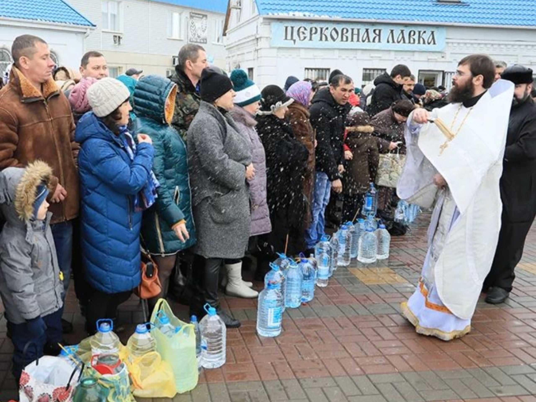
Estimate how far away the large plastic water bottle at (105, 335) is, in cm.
346.7
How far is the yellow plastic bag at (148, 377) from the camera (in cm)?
344.9
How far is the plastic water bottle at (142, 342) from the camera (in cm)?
348.8
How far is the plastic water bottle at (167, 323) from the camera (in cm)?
362.1
